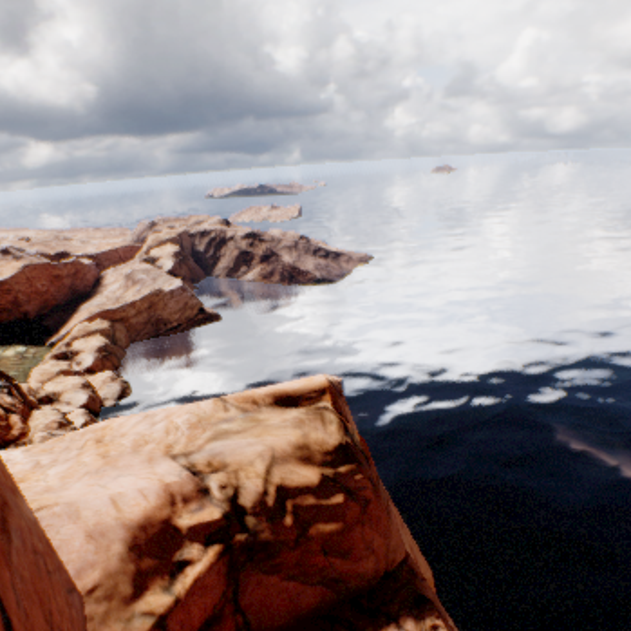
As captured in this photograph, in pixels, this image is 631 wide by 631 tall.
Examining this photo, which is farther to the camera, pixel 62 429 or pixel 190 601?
pixel 62 429

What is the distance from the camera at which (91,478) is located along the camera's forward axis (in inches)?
610

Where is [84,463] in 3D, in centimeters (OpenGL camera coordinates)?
(-708, -457, -1661)

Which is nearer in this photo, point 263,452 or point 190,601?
point 190,601

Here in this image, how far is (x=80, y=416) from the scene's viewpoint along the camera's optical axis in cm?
5891

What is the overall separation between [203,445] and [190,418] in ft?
5.18

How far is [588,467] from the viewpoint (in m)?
51.2

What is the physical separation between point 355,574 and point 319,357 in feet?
206

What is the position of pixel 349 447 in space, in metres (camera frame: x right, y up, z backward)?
(1.13, -4.59, -19.29)

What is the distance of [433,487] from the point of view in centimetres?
4861

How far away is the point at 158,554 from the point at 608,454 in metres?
50.7

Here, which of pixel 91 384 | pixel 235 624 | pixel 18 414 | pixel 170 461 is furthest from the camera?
pixel 91 384

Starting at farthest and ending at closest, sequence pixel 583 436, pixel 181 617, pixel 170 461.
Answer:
pixel 583 436, pixel 170 461, pixel 181 617

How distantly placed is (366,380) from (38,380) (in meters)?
39.1

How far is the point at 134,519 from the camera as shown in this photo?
1361 centimetres

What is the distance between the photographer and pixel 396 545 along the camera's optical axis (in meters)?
18.9

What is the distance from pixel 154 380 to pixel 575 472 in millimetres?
49299

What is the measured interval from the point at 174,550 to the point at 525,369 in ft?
216

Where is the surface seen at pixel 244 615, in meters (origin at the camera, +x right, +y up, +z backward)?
(-1.85, -7.95, -14.02)

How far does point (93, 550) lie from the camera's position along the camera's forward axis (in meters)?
12.5

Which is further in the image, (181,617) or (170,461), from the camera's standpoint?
(170,461)

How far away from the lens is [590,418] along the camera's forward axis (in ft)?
197

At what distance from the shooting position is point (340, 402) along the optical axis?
76.7 feet
